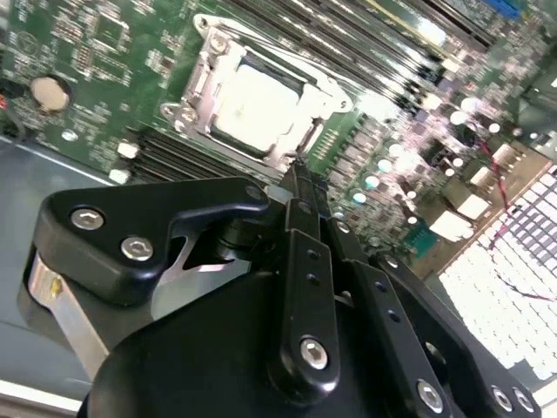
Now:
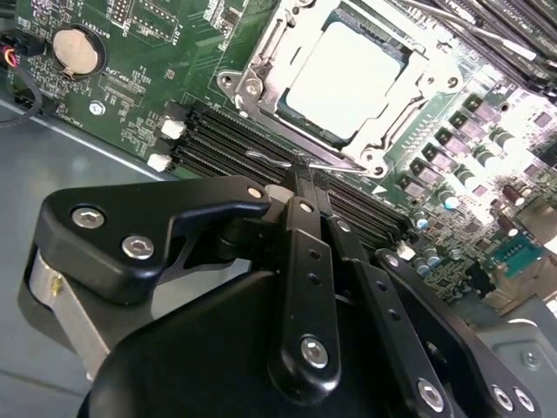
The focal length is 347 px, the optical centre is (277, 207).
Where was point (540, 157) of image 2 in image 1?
[424, 158]
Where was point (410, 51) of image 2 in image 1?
[303, 83]
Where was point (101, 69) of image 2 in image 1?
[70, 105]
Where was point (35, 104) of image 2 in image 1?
[19, 135]
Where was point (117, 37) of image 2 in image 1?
[81, 81]
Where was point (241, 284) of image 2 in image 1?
on the gripper
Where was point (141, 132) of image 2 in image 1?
[105, 152]
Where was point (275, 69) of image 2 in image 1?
[203, 100]
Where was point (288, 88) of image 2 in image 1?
[215, 114]
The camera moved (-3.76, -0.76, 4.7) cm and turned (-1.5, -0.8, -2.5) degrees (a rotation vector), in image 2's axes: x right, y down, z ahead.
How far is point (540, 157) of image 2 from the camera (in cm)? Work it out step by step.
Same point in image 1: (424, 158)
Lens distortion: small
Corrected for the turn = (424, 158) rotated by (1.5, 0.8, 2.5) degrees = (433, 155)
Shift in x = 433 - 540 = -107 px
Pixels from centre = 433 - 277 = 156 px
Depth = (focal length × move right - pixels from centre × move ahead) / shift = (347 × (-3.76) - 156 × 4.7) / (-107) = (-1304.72 - 733.2) / (-107) = -2037.92 / (-107) = 19.0 cm
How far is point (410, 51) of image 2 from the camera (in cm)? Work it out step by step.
Same point in image 1: (303, 83)
Lens distortion: small
Corrected for the turn = (303, 83) rotated by (1.5, 0.8, 2.5) degrees = (314, 74)
Shift in x = 314 - 410 = -96 px
Pixels from centre = 314 - 277 = 37 px
Depth = (focal length × move right - pixels from centre × move ahead) / shift = (347 × (-3.76) - 37 × 4.7) / (-96) = (-1304.72 - 173.9) / (-96) = -1478.62 / (-96) = 15.4 cm
